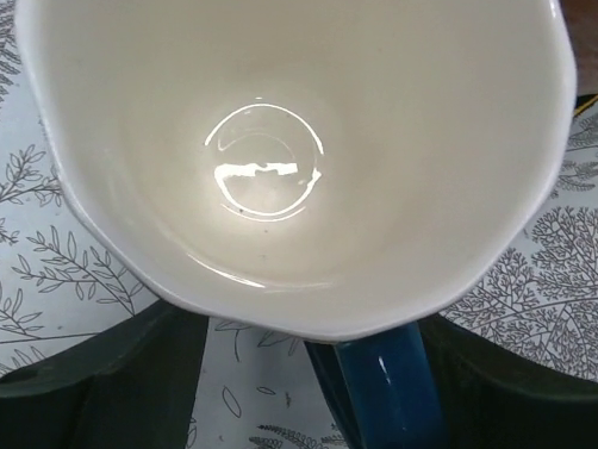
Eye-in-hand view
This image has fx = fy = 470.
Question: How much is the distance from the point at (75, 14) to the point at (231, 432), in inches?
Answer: approximately 6.0 inches

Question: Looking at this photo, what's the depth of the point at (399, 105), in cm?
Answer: approximately 10.9 centimeters

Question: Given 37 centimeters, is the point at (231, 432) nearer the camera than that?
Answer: yes

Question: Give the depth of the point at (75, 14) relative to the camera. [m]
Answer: approximately 0.069 meters

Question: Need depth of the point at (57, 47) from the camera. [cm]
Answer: approximately 6.6 centimeters

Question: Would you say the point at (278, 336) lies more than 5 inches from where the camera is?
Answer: yes

